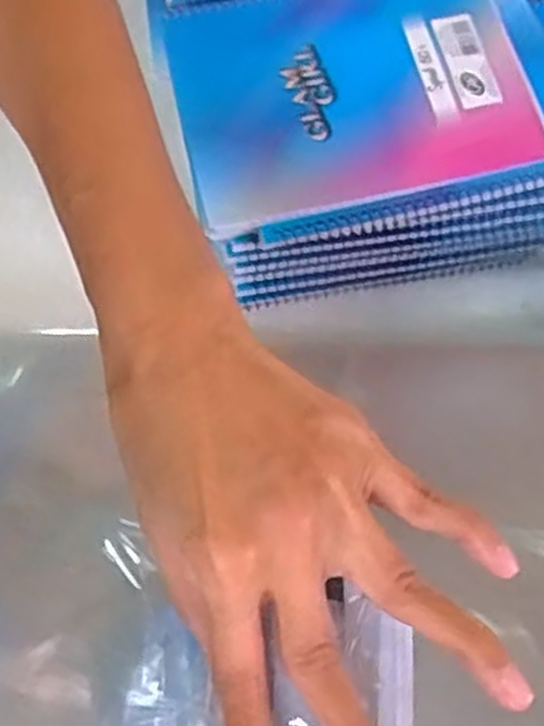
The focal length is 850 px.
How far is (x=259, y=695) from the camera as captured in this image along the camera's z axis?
0.897ft

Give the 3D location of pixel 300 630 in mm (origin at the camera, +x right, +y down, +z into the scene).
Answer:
(9, 84, 273)

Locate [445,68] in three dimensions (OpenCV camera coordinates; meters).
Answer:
(0.101, -0.173, 0.504)

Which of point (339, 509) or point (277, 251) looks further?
point (277, 251)

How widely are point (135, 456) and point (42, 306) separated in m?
0.27

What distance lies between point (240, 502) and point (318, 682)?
65 mm

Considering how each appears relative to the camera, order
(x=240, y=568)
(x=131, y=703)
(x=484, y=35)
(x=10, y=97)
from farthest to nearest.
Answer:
(x=484, y=35), (x=131, y=703), (x=10, y=97), (x=240, y=568)

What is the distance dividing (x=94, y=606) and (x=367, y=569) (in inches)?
9.86

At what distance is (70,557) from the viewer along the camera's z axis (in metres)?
0.48

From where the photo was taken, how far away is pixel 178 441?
0.27m

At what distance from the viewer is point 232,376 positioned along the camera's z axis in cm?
28.2

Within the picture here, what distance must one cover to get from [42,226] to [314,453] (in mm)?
313

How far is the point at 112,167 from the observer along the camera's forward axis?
11.49 inches

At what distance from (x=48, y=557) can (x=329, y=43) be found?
0.34 meters

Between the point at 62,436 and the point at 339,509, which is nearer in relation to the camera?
the point at 339,509

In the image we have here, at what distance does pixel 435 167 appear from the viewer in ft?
1.58

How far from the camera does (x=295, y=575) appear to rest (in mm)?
268

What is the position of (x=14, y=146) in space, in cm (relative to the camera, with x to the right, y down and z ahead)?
(-16.4, -13.8, 52.4)

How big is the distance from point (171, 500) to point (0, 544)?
0.26m

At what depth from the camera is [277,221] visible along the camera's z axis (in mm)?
472

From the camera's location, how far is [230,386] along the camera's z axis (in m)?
0.28

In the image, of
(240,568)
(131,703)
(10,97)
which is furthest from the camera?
(131,703)

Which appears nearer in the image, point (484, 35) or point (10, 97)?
point (10, 97)
